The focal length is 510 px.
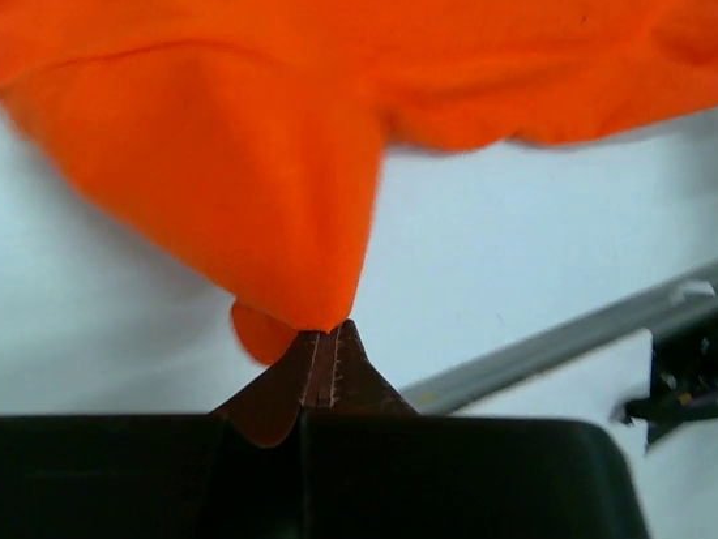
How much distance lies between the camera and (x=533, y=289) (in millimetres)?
379

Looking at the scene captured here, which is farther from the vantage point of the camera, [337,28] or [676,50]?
[676,50]

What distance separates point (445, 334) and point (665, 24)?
28.4 centimetres

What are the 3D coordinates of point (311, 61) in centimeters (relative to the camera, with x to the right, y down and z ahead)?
(-2.4, -10.3, 25.4)

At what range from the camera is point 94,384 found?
0.765ft

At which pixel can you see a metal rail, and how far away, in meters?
[555, 345], 0.406 meters

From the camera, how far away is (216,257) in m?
0.21

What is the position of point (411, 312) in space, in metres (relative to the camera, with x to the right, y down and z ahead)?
(0.033, 0.027, 0.323)

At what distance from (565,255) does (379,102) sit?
200 mm

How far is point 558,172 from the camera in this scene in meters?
0.37

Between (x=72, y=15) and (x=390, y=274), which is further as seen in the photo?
(x=390, y=274)

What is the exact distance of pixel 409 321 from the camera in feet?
1.06

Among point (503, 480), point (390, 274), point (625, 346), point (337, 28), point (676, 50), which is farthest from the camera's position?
point (625, 346)

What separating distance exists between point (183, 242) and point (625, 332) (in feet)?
1.29

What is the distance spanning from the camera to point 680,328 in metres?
0.49

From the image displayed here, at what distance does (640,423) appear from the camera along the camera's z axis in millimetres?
480

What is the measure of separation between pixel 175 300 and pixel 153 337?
0.02 metres

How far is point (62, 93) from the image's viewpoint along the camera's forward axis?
20.0 cm
